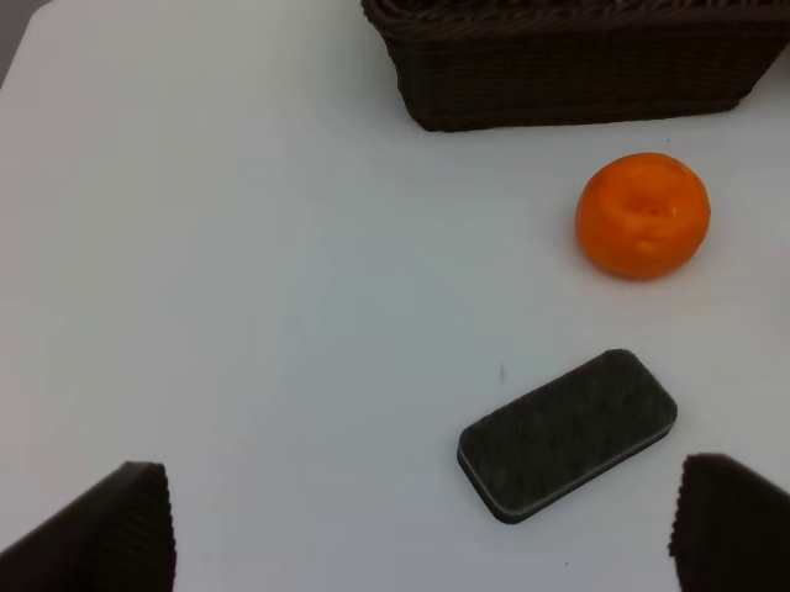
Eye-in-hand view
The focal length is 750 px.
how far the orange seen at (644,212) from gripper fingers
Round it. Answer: Approximately 0.34 meters
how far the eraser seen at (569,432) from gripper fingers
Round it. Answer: Approximately 0.27 meters
